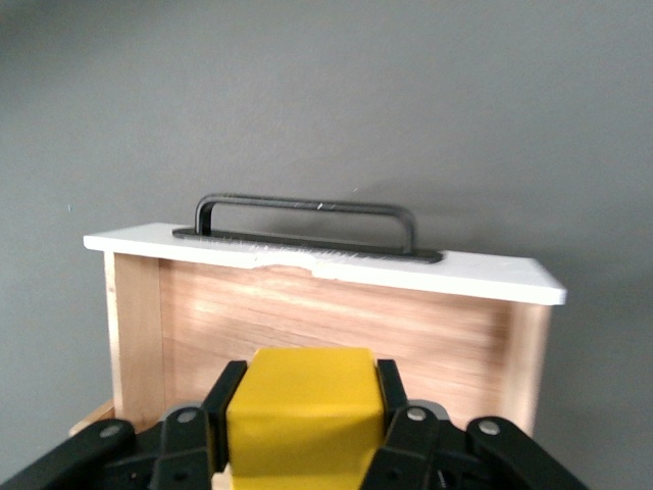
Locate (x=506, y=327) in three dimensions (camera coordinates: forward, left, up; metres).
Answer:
(0.274, -0.124, -0.056)

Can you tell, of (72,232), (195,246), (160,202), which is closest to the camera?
(195,246)

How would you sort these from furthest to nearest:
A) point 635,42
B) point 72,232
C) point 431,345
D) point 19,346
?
point 19,346 → point 72,232 → point 635,42 → point 431,345

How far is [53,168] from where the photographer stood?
19.43 inches

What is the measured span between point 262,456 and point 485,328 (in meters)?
0.206

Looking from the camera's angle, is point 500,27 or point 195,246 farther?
point 500,27

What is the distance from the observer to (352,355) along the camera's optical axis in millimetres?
154

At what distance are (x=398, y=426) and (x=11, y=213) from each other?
618 mm

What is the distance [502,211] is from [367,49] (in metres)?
0.201

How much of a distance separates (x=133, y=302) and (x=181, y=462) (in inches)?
10.04

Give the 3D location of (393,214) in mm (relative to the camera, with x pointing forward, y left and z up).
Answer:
(254, -41, 20)

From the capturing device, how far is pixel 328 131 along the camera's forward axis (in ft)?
1.309

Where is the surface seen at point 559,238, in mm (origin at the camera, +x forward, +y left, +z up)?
(368, -216, 8)

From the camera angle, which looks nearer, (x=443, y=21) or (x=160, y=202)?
(x=443, y=21)

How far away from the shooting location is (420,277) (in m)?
0.215

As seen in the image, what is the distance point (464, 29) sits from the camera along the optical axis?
349 mm

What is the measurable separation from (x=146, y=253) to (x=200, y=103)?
8.89 inches

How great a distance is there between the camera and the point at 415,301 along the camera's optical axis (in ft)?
0.942

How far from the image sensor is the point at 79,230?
504 mm

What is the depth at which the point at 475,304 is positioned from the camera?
0.908 feet

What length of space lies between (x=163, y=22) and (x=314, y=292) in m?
0.338

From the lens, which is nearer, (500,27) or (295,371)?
(295,371)

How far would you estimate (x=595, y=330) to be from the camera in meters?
0.378
